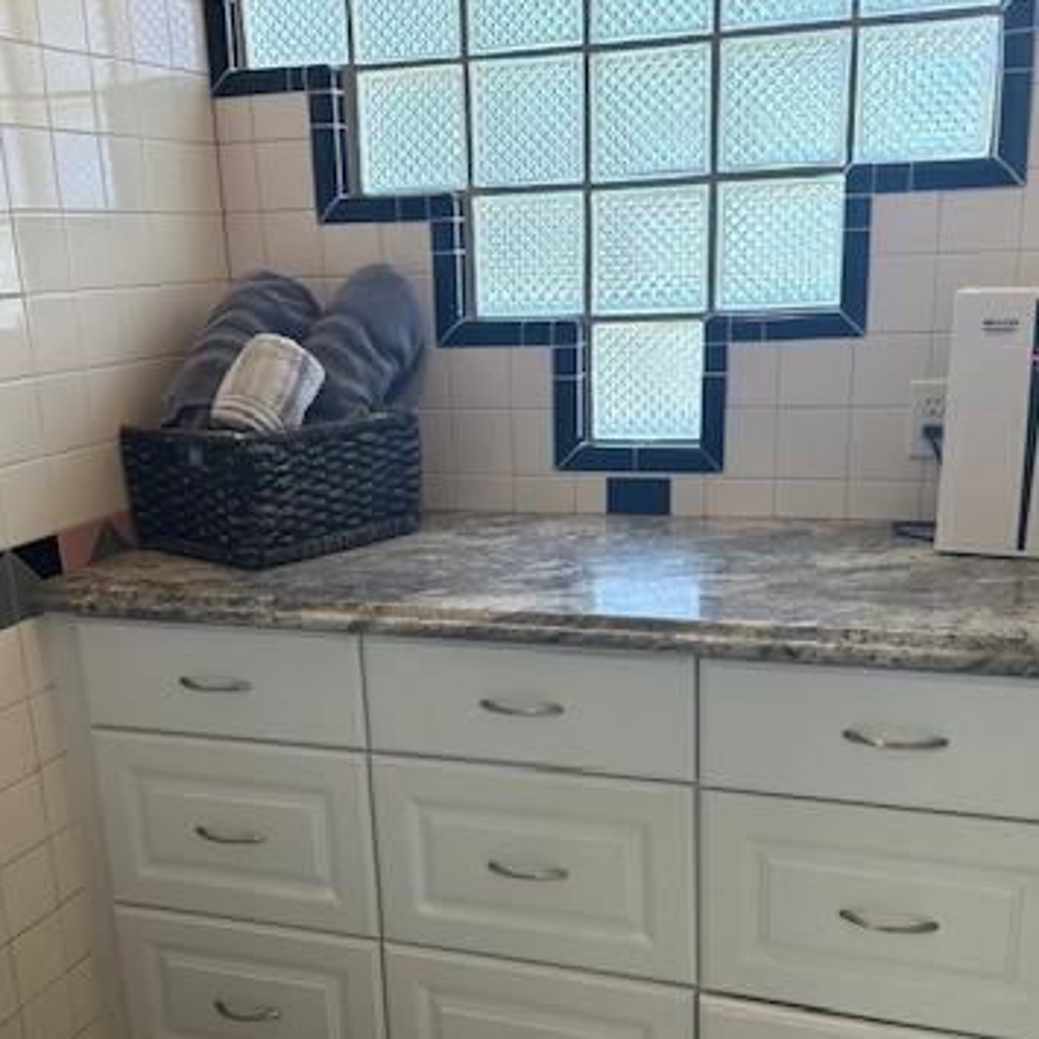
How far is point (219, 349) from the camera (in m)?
2.002
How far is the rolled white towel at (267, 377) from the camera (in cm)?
186.7
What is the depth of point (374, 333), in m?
2.025
